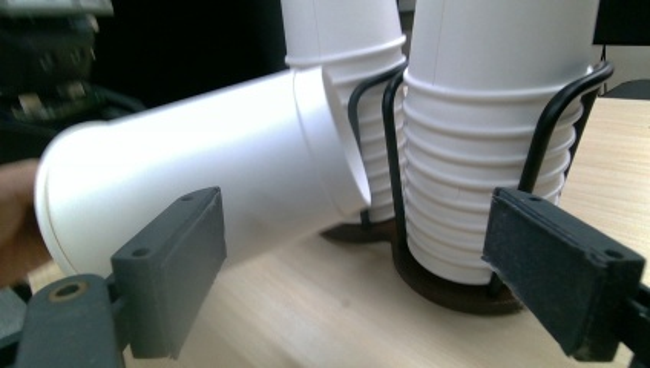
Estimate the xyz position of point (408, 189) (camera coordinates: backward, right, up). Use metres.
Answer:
(-0.207, 0.052, -0.004)

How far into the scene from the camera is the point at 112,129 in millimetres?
129

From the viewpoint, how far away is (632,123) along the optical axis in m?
0.360

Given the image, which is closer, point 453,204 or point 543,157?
point 543,157

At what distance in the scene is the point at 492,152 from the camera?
0.154 m

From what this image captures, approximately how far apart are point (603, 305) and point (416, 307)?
6.11 inches

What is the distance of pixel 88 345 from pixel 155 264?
0.017 m

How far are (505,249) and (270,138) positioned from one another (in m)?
0.081

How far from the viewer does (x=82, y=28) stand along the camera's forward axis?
0.615ft

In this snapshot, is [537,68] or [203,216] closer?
[203,216]

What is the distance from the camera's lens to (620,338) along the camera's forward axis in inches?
2.54

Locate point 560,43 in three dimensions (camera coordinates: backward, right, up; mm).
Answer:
(-133, 95, 56)

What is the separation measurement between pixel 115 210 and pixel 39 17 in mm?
124

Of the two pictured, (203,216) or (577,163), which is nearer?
(203,216)

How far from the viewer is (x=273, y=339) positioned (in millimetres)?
205

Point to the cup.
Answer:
[200,177]

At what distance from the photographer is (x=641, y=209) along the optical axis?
248 millimetres

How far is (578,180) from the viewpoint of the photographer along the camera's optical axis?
29.1 centimetres
